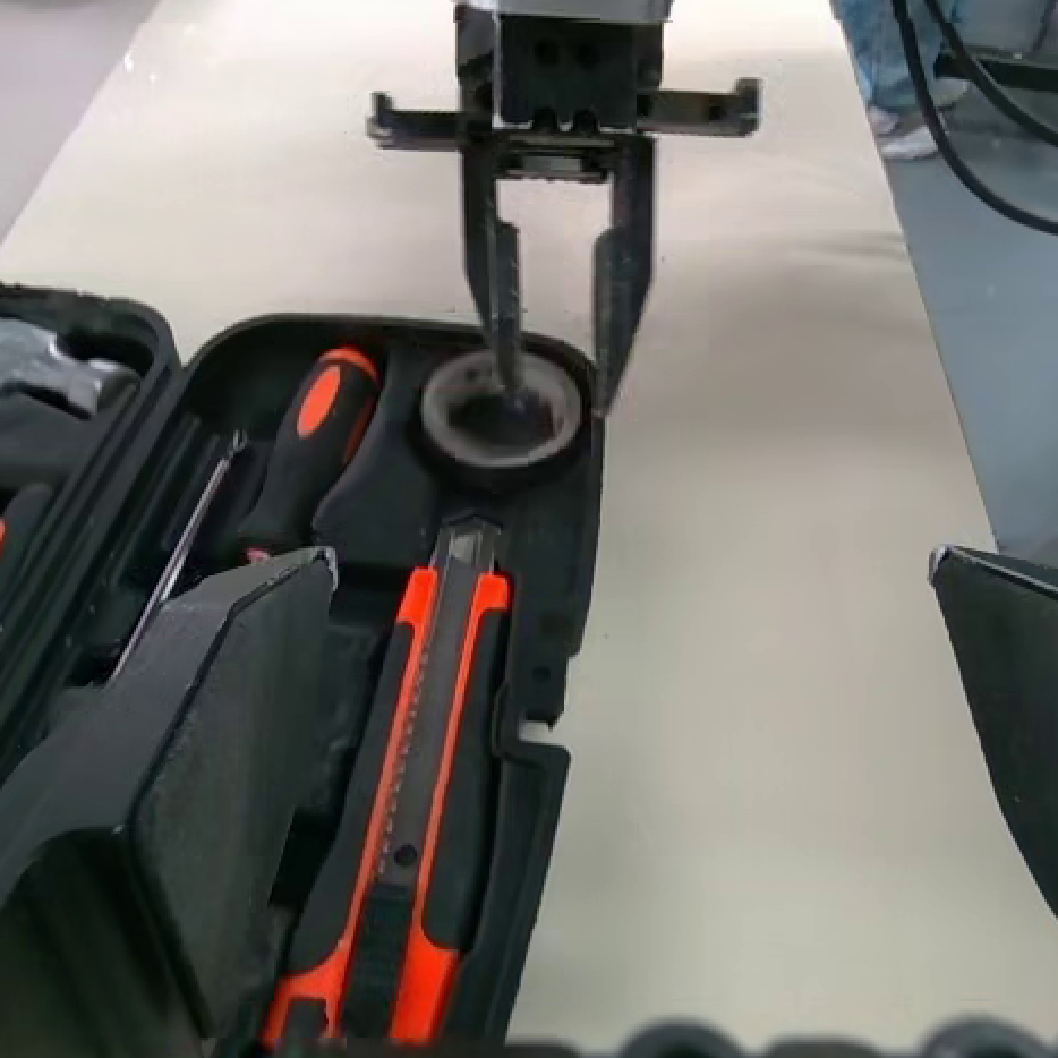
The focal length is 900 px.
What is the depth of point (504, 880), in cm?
20.0
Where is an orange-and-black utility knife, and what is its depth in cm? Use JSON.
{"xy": [390, 916], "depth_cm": 19.2}
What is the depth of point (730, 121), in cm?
23.2
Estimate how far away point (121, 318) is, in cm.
30.6
